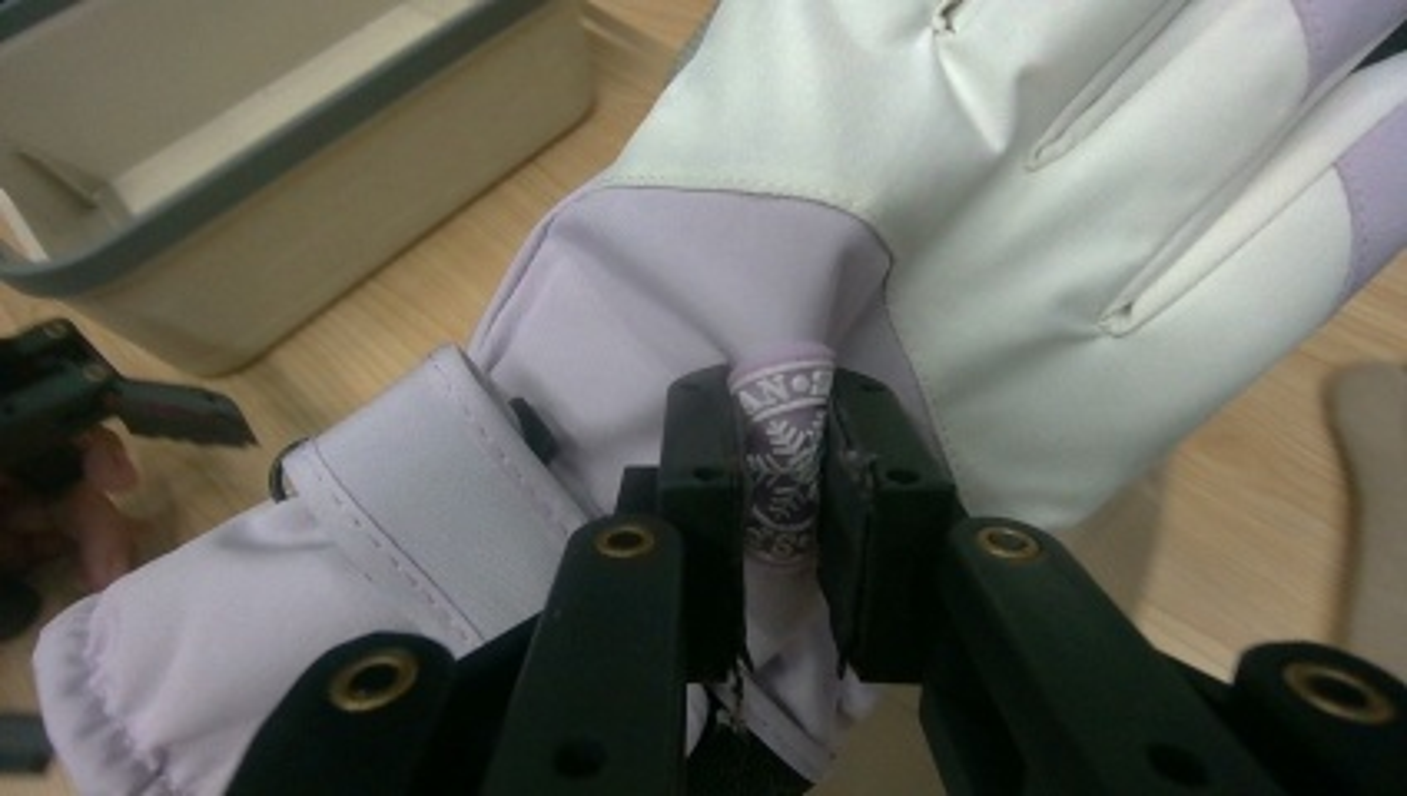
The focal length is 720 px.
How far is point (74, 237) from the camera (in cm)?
31.6
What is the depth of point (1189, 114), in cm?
11.6
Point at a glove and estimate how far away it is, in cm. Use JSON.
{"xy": [1023, 207], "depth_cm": 12.2}
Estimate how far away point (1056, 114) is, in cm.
11.9
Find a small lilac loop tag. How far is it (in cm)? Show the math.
Location: (778, 386)
Edges: (781, 349), (781, 565)
Size in the image = 565 − 349 = 216 px
Real size ≈ 3.0 cm
Distance = focal length × real size / size in the image = 720 × 3.0 / 216 = 10.0 cm
